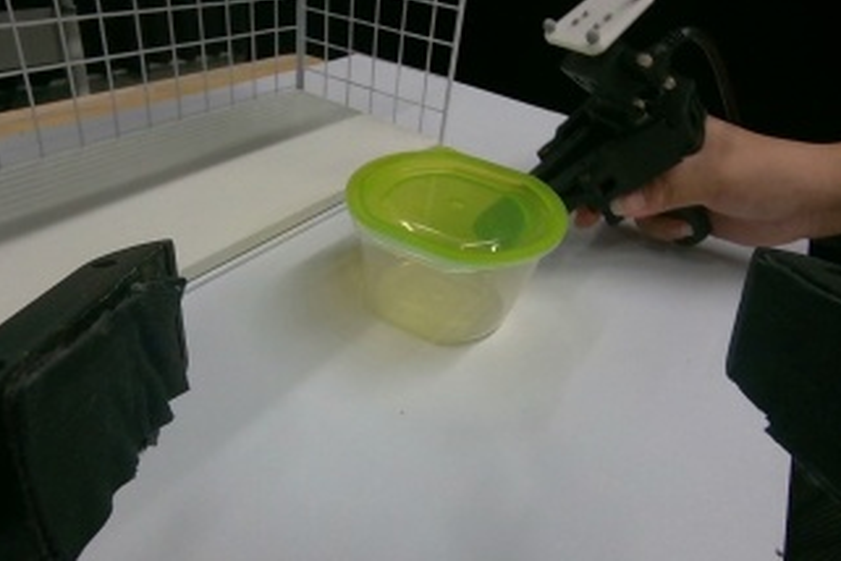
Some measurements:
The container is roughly 85mm across.
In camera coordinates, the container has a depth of 309mm.
